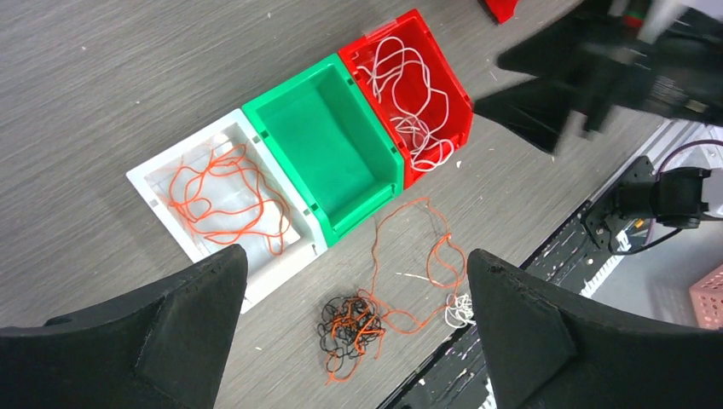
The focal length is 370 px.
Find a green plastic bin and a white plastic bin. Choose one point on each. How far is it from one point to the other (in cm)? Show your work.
Green plastic bin: at (312, 118), depth ≈ 46.4 cm
White plastic bin: at (229, 134), depth ≈ 37.7 cm
Gap across the image ≈ 8.2 cm
Depth gap = 46.4 − 37.7 = 8.7 cm
Total distance = √(gap across the image² + depth gap²) = √(8.2² + 8.7²) = 12.0 cm
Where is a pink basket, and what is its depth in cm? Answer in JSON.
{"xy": [703, 289], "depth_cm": 69.3}
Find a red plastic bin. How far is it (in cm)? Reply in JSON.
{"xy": [407, 27], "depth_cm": 44.0}
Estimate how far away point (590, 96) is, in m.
0.248
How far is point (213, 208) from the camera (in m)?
0.420
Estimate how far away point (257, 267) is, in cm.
43.8
